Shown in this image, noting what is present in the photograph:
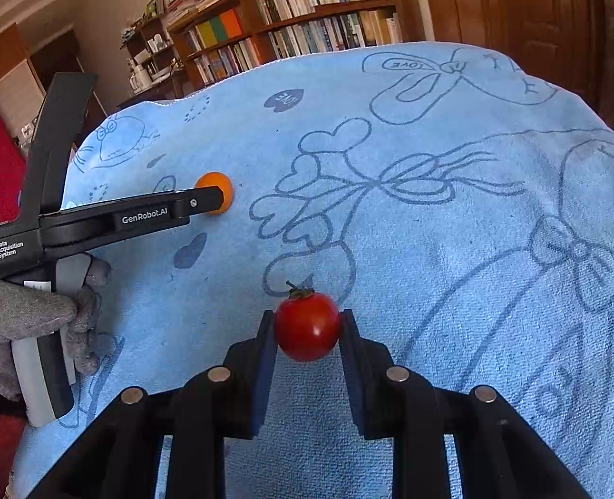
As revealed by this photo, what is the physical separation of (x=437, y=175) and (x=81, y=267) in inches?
9.98

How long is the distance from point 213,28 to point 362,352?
2083mm

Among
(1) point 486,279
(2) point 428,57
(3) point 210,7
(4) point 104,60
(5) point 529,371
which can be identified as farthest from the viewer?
(4) point 104,60

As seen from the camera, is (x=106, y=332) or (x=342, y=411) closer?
(x=342, y=411)

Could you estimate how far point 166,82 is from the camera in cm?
171.5

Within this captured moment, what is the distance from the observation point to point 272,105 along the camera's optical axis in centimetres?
38.8

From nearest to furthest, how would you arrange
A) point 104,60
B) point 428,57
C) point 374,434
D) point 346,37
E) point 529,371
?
point 374,434 < point 529,371 < point 428,57 < point 346,37 < point 104,60

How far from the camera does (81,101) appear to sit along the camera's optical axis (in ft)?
0.355

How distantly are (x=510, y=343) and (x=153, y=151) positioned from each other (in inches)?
20.91

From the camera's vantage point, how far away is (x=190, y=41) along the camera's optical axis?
1.604m

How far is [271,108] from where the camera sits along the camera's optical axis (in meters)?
0.381

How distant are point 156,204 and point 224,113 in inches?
13.68

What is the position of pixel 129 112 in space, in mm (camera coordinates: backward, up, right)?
(-481, 286, -374)

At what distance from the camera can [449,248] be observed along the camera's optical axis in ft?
0.527

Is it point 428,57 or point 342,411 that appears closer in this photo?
point 342,411

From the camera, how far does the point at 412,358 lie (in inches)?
5.06

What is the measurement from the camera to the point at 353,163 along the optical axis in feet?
0.789

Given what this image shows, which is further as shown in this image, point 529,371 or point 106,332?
point 106,332

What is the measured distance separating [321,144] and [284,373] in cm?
21.4

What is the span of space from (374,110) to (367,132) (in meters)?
0.049

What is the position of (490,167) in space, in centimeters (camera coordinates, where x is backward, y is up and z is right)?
(-19.1, 6.4, 14.5)

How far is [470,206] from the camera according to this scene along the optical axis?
0.578 feet

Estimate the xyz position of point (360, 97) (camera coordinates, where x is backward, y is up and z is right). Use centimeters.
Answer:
(-32.7, 19.0, 6.7)
